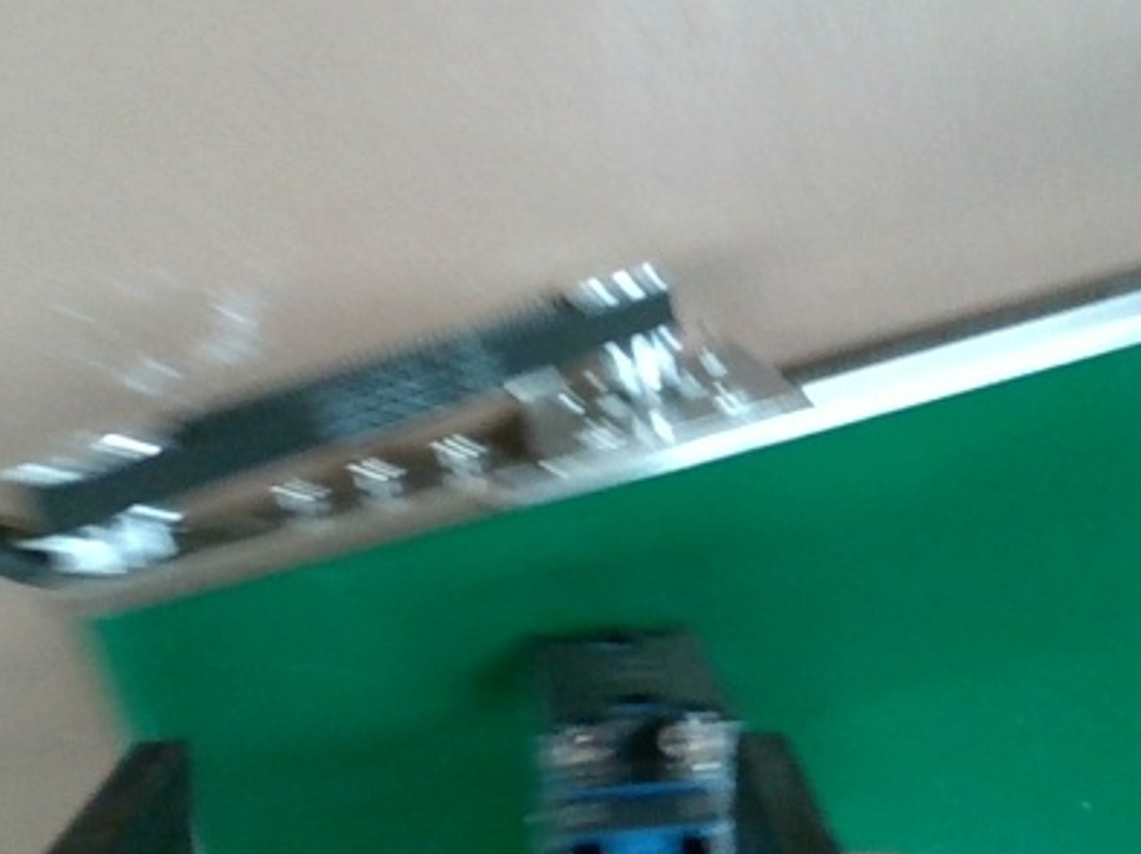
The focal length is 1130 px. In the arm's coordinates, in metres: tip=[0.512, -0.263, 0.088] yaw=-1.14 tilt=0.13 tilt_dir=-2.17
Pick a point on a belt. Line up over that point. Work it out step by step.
Belt: at (1107, 606)
Spot straight below the gripper: (463, 666)
Offset right in the image ≈ 0.118 m
Offset up in the image ≈ 0.005 m
Image right, in the arm's axes = (cos(yaw), sin(yaw)) = (cos(-1.14), sin(-1.14)) = (0.418, -0.909)
Image up, in the arm's axes = (-sin(yaw), cos(yaw)) = (0.909, 0.418)
Move = offset right · image right + offset up · image up = 0.118 · (0.418, -0.909) + 0.005 · (0.909, 0.418) = (0.054, -0.105) m
Target = tip + move = (0.512, -0.263) + (0.054, -0.105) = (0.566, -0.368) m
Length of the move = √(0.054² + (-0.105)²) = 0.118 m
Lined up before moving (within 0.02 m)? 0.118 ≥ 0.02, so no
